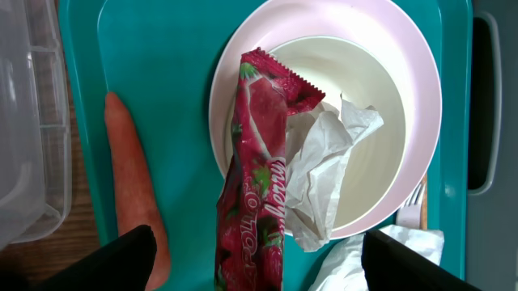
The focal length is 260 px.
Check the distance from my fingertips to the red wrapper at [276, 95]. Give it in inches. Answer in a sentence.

The red wrapper at [276, 95] lies roughly 2.6 inches from the fingertips.

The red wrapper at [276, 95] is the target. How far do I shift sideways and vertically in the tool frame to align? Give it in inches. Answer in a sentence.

It's 0.3 inches to the right and 1.5 inches up in the gripper's frame.

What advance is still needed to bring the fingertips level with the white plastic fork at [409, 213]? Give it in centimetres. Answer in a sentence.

The along-axis distance from the fingertips to the white plastic fork at [409, 213] works out to 11.5 centimetres.

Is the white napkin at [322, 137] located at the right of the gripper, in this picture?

yes

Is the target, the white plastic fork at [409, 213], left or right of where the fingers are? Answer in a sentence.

Horizontally, the white plastic fork at [409, 213] is offset from the gripper to the right.

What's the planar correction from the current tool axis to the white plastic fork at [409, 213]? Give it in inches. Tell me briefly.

Shift 5.3 inches to the right and 3.4 inches down.

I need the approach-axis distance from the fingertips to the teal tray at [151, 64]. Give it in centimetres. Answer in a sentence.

The approach depth from the fingertips to the teal tray at [151, 64] is about 11.1 centimetres.

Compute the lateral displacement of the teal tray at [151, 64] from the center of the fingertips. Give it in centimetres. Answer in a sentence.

Compared with the fingertips, the teal tray at [151, 64] sits off to the side by 7.2 centimetres to the left.

